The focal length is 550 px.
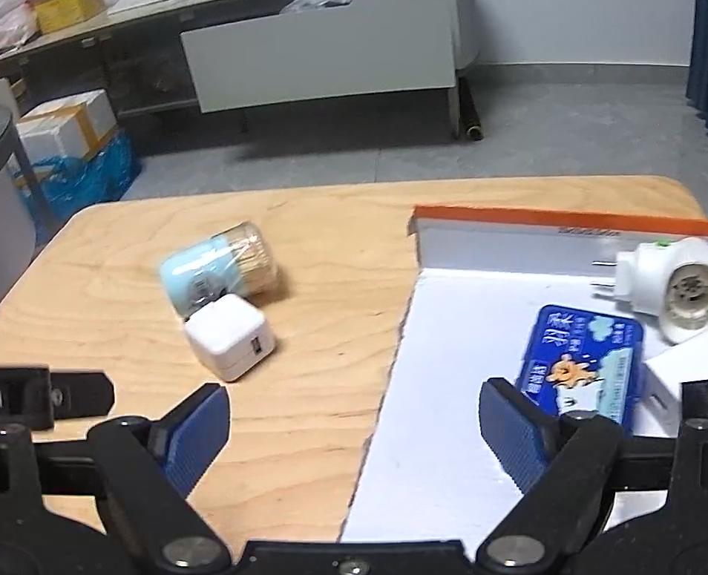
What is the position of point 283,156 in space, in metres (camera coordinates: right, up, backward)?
(-0.184, 0.340, -1.416)

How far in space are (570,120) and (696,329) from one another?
1268 millimetres

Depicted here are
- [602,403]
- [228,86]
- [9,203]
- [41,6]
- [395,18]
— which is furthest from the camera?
[41,6]

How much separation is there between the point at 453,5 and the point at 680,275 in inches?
41.04

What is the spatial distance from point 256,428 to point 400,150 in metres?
1.158

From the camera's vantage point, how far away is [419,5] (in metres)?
1.045

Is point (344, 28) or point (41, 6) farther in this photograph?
point (41, 6)

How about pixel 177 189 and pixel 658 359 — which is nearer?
pixel 658 359

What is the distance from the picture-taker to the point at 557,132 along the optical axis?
1.342m

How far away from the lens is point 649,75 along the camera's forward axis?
1.480 m

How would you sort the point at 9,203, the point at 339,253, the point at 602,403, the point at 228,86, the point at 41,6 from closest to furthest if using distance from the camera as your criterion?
the point at 602,403, the point at 339,253, the point at 9,203, the point at 228,86, the point at 41,6

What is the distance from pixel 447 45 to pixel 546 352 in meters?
1.005

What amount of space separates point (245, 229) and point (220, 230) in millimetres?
103

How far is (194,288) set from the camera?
1.129ft

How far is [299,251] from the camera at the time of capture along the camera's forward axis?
415mm

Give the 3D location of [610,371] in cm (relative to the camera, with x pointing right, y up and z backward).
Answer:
(12.1, -4.1, -24.1)

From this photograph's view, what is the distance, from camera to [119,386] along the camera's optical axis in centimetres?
33.0

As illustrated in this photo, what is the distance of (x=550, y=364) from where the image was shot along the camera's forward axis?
0.252 meters

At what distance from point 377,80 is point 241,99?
322mm

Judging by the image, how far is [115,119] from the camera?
1371 millimetres

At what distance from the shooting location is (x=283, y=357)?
33.2 centimetres

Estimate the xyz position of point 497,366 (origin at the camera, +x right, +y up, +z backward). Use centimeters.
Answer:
(7.9, -4.4, -29.8)

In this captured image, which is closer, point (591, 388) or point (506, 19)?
point (591, 388)
